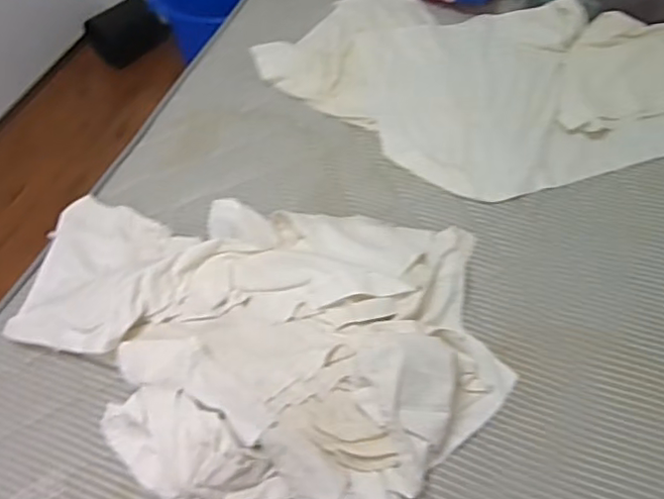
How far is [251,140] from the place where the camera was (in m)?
1.226

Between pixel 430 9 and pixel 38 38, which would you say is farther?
pixel 38 38

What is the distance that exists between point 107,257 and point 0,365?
0.757 ft

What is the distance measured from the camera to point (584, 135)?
1.221 metres

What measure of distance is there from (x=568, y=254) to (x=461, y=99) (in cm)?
39.1

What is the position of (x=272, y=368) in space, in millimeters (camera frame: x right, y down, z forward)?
(-90, 172, 937)

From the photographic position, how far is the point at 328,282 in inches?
37.01

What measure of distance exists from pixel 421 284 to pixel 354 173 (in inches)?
12.39

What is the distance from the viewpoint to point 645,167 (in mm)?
1173

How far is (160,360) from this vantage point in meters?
0.905

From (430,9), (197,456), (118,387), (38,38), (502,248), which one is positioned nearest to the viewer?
(197,456)

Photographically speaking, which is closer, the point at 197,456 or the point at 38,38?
the point at 197,456

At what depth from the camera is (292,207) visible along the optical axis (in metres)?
1.142

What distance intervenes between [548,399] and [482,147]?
1.580ft

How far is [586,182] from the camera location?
1167mm

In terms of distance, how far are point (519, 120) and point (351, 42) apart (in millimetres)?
413

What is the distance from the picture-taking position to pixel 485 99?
4.133 feet

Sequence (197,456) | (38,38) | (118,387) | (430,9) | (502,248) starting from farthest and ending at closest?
1. (38,38)
2. (430,9)
3. (502,248)
4. (118,387)
5. (197,456)

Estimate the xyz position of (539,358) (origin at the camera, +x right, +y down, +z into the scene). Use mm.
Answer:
(325, 163, 984)

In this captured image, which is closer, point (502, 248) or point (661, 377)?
point (661, 377)

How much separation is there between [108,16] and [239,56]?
1.111 metres

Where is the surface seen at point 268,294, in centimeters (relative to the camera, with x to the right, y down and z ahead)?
(-10.3, 6.7, 99.0)

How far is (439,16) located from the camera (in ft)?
4.528
